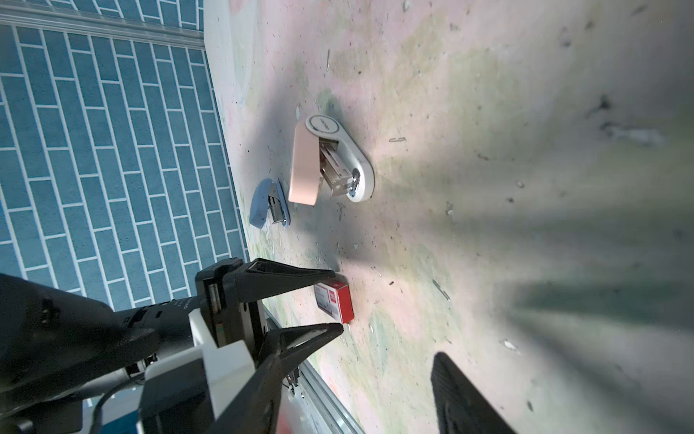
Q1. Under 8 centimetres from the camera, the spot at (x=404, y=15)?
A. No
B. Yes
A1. A

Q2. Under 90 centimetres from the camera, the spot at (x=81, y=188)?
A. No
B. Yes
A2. B

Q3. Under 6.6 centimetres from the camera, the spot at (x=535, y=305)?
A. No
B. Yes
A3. A

